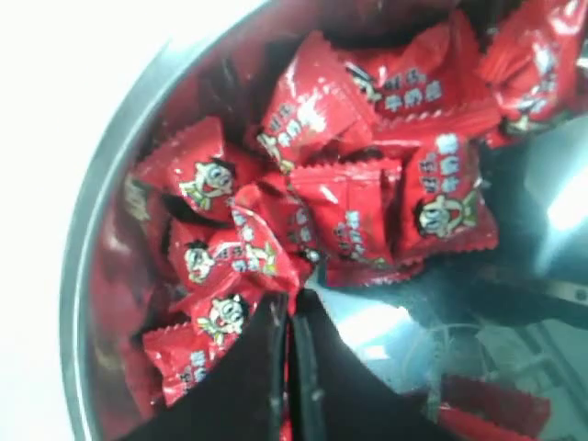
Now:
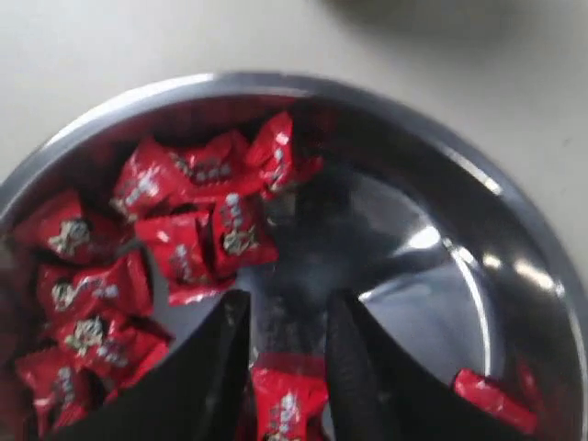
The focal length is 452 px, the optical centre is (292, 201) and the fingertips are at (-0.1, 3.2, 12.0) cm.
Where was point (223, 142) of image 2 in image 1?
[435, 40]
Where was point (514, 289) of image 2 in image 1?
out of view
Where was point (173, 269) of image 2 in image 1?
[339, 242]
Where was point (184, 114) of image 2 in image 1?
out of view
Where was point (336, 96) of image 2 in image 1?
out of view
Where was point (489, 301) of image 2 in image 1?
out of view
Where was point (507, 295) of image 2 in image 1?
out of view
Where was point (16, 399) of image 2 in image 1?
[146, 374]
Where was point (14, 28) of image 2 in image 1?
out of view
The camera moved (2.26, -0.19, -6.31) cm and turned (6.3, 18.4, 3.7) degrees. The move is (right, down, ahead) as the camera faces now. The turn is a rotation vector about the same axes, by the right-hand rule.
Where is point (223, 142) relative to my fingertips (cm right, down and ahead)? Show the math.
Match in image 1: (435, 40)
Lens distortion: small
Without the rotation = (435, 40) rotated by (-6.3, -18.4, -3.7) degrees = (275, 96)
Shift in x = 275 − 223 = 52 px
Pixels from centre = 275 − 292 = -17 px
Depth = (focal length × move right − pixels from centre × move ahead) / shift = (452 × 2.26 − (-17) × (-6.31)) / 52 = (1021.52 − 107.27) / 52 = 914.25 / 52 = 17.6 cm
Right of the camera = (x − centre x) × depth / focal length = (223 − 292) × 17.6 / 452 = -2.7 cm
Down from the camera = (y − centre y) × depth / focal length = (142 − 201) × 17.6 / 452 = -2.3 cm
Offset = (right, down, depth) − fingertips = (-2.7, -2.3, 17.6) − (-0.1, 3.2, 12.0) = (-2.6, -5.5, 5.6) cm
Between the fingers? no
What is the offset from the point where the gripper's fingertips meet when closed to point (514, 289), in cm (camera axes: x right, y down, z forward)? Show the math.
Match in image 1: out of view, so can't triangulate
Estimated depth ≈ 16.8 cm
Right of the camera = (x − centre x) × depth / focal length = (514 − 292) × 16.8 / 452 = 8.3 cm
Down from the camera = (y − centre y) × depth / focal length = (289 − 201) × 16.8 / 452 = 3.3 cm
Offset = (right, down, depth) − fingertips = (8.3, 3.3, 16.8) − (-0.1, 3.2, 12.0) = (8.4, 0.1, 4.8) cm
Between the fingers? no
